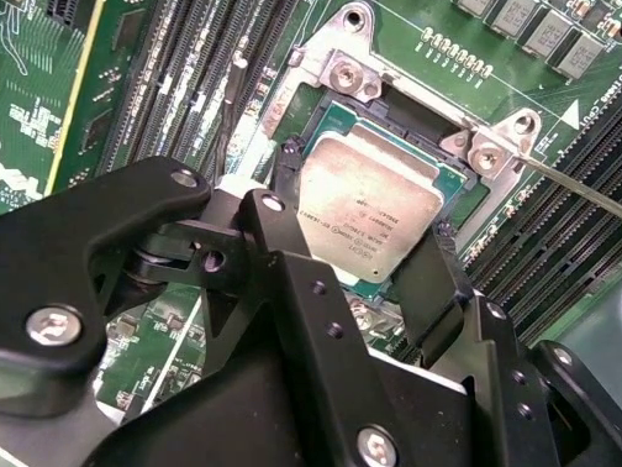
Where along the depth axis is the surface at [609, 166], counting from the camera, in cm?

13.9 centimetres

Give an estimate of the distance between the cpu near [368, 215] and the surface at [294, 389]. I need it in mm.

83 millimetres

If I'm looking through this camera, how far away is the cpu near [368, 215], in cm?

14.8 centimetres

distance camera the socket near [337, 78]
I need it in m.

0.129 metres

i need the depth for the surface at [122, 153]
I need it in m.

0.150 metres

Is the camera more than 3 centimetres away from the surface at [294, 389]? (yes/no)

Yes

